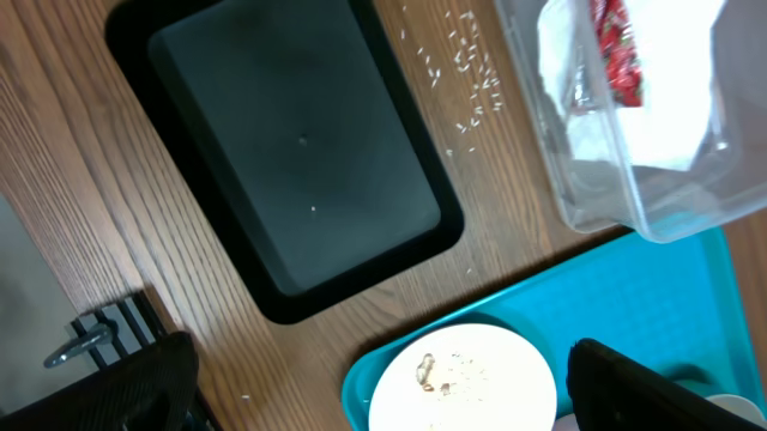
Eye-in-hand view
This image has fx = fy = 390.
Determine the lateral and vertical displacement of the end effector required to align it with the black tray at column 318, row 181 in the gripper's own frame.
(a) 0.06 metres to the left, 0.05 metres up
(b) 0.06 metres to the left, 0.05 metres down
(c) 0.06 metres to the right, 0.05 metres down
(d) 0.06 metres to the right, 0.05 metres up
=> (b)
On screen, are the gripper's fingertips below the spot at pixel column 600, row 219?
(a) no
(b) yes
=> (b)
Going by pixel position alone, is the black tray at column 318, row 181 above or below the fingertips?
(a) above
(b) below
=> (a)
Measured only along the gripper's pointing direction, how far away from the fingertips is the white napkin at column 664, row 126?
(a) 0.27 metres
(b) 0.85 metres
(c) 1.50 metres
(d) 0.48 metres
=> (a)
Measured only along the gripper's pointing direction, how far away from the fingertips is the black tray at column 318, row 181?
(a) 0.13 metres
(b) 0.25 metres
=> (b)
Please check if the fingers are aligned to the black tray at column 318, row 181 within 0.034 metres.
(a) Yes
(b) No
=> (b)
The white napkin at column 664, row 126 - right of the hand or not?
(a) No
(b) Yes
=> (b)
